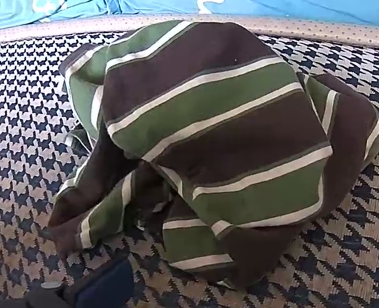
Looking at this photo, what's the depth of the spot at pixel x=337, y=101?
Answer:
~23.9 cm.
Q: distance between the crumpled striped shirt @ x=212, y=145 and the spot at pixel x=337, y=101?
Answer:
~9.3 cm.
Depth check: which is nearer the camera, the spot at pixel x=377, y=56 or the crumpled striped shirt @ x=212, y=145?
Answer:
The crumpled striped shirt @ x=212, y=145.
At what distance from the camera does the spot at pixel x=52, y=260 appear?
Answer:
~25.9 cm.
What's the as-the-crow-flies distance from the spot at pixel x=178, y=42 to the spot at pixel x=24, y=283?
Answer:
~20.1 cm.
The spot at pixel x=201, y=208 is how far from the camera?
Answer:
~21.9 cm.
